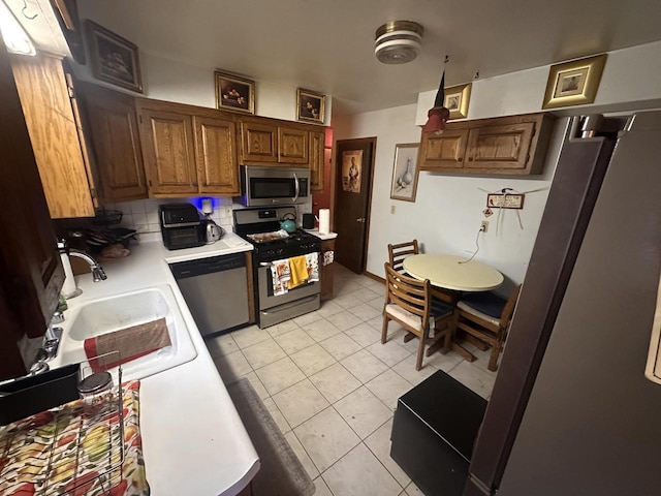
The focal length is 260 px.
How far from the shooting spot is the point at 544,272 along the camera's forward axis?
0.56 metres

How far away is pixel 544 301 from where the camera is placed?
1.87ft

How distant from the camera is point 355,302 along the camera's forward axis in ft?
11.0

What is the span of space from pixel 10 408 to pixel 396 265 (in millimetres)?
2836

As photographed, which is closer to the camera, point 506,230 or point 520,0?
point 520,0

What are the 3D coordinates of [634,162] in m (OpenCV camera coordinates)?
(0.53, -0.15, 0.45)

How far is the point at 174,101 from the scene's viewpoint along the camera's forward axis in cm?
211

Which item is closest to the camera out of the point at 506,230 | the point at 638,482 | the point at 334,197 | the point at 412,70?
the point at 638,482

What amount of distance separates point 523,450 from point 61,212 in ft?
7.25

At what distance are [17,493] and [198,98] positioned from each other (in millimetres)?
2474

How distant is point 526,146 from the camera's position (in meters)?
2.05

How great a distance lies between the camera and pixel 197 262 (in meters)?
2.23

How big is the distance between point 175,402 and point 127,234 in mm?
1966

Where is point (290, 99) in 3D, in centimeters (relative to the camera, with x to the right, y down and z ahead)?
(-41, -151, 263)

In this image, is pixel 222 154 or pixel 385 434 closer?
pixel 385 434

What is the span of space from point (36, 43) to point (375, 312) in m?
3.21

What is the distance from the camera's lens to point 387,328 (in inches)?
104

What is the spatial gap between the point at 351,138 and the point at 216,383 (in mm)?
3852

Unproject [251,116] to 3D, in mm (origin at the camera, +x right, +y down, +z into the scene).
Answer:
(-752, -1254, 2451)

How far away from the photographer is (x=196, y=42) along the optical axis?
1.79 m

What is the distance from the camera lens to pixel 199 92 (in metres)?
2.19

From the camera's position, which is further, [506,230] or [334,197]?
[334,197]

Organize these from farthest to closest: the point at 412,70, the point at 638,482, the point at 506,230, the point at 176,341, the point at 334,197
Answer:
1. the point at 334,197
2. the point at 506,230
3. the point at 412,70
4. the point at 176,341
5. the point at 638,482
